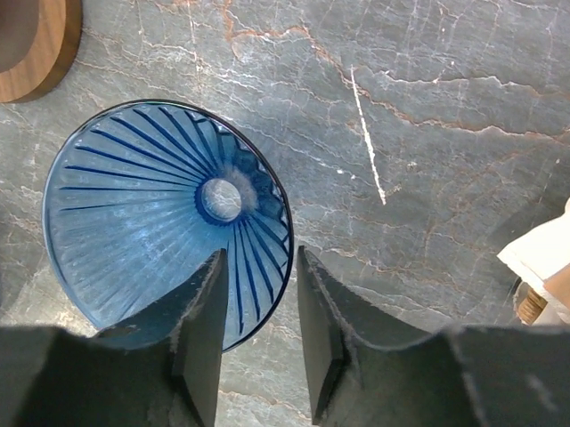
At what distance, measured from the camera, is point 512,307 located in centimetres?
20.1

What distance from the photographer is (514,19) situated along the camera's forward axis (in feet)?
0.561

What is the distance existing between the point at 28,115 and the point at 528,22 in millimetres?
260

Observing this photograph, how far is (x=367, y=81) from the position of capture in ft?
0.608

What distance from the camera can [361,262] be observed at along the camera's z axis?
0.207 m

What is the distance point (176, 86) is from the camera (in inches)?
7.83

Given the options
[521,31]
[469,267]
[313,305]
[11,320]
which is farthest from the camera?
[11,320]

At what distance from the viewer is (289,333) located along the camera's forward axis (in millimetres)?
224

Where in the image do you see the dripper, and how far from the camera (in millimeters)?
(150, 214), 176 millimeters

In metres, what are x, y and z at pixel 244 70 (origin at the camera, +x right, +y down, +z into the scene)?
(-0.020, -0.072, 0.192)

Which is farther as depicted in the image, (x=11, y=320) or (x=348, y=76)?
(x=11, y=320)

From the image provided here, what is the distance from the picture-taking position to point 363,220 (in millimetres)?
202

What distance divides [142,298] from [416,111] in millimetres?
152

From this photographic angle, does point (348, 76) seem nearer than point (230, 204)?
Yes

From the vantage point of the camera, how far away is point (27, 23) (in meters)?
0.187

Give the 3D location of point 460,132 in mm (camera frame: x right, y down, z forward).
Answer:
(83, -38, 185)

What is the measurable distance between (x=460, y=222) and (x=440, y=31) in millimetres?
90

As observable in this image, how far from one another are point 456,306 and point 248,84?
0.158m
